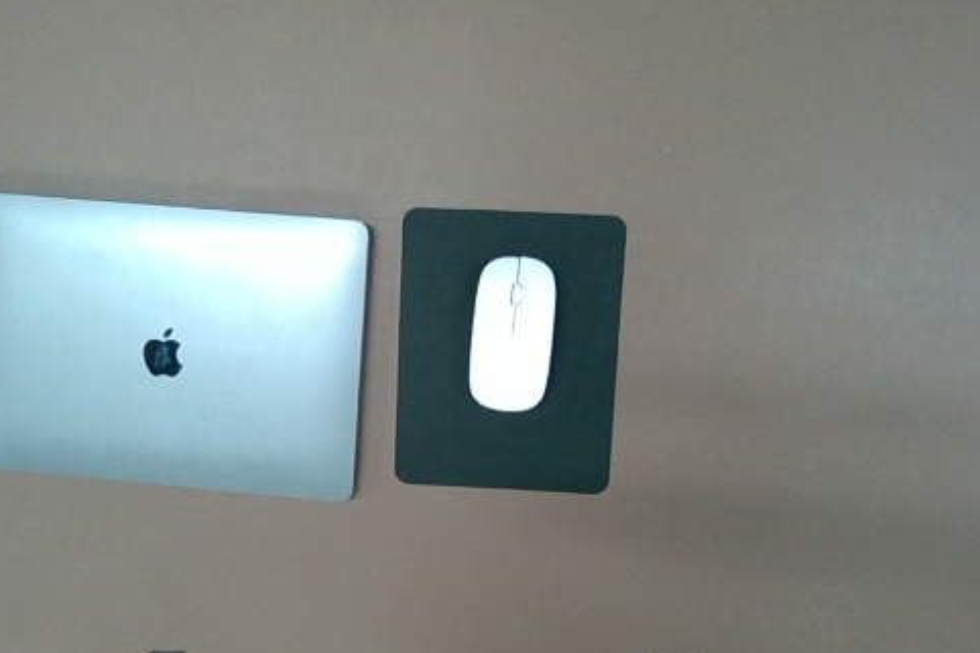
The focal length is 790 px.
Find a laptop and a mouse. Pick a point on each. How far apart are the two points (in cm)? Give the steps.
Laptop: pixel (159, 346), depth ≈ 59.4 cm
Mouse: pixel (511, 352), depth ≈ 57.3 cm
Difference across the image ≈ 26.5 cm
Depth difference = 59.4 - 57.3 = 2.1 cm
Straight-line distance = sqrt(difference across the image^2 + depth difference^2) = sqrt(26.5^2 + 2.1^2) = 26.6 cm
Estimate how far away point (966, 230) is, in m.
0.569
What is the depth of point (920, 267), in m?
0.574
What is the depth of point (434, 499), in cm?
61.1
